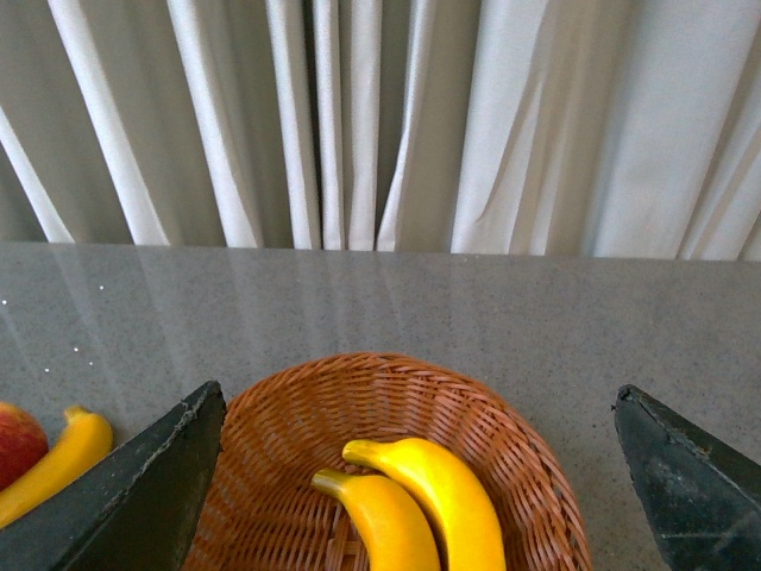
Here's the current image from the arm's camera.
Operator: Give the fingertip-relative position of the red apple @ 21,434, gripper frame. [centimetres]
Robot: Left: 25.6 centimetres, down: 17.8 centimetres and forward: 15.4 centimetres
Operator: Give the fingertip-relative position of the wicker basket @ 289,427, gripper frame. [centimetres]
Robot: Left: 7.4 centimetres, down: 18.5 centimetres and forward: 16.9 centimetres
